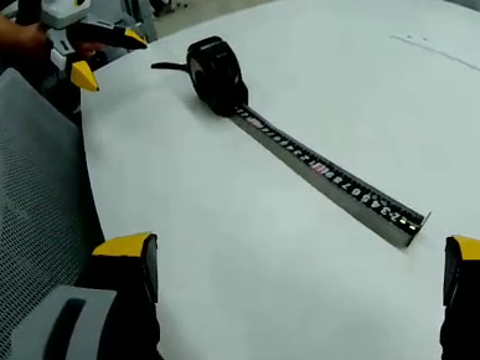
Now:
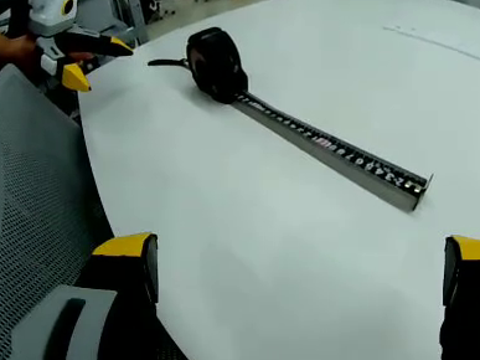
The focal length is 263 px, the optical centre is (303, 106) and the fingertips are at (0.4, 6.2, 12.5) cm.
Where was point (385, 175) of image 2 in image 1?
[380, 209]
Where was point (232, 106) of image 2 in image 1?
[231, 120]
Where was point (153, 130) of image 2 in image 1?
[153, 137]
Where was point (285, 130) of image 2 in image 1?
[283, 152]
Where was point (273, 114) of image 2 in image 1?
[271, 133]
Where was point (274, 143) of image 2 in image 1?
[271, 163]
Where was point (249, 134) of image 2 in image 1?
[247, 151]
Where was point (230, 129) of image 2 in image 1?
[228, 143]
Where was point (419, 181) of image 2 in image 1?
[416, 218]
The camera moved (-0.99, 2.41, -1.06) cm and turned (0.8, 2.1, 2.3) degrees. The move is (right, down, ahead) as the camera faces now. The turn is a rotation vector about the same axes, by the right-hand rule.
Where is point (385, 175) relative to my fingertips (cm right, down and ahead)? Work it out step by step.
Match in image 1: (380, 209)
Lens distortion: too large to triangulate
Estimated depth ≈ 20.2 cm
Right of the camera ≈ 6.7 cm
Down from the camera ≈ 5.6 cm
From the fingertips = (right, down, depth) − fingertips = (6.7, 5.6, 20.2) − (0.4, 6.2, 12.5) = (6.3, -0.6, 7.7) cm
Between the fingers? no
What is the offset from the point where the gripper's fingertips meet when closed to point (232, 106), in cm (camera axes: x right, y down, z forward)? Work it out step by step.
Match in image 1: (231, 120)
Lens distortion: small
With the camera's turn undone = (231, 120) rotated by (-0.8, -2.1, -2.3) degrees = (221, 127)
Parallax in y = 127 − 106 = 21 px
Pixels from centre = 127 − 106 = 21 px
Depth = (focal length × move down − pixels from centre × move ahead) ÷ parallax = (263 × 2.41 − 21 × (-1.06)) ÷ 21 = (633.83 − (-22.26)) ÷ 21 = 656.09 ÷ 21 = 31.2 cm
Right of the camera ≈ -8.6 cm
Down from the camera ≈ -0.1 cm
From the fingertips = (right, down, depth) − fingertips = (-8.6, -0.1, 31.2) − (0.4, 6.2, 12.5) = (-9.0, -6.3, 18.7) cm
Between the fingers? no
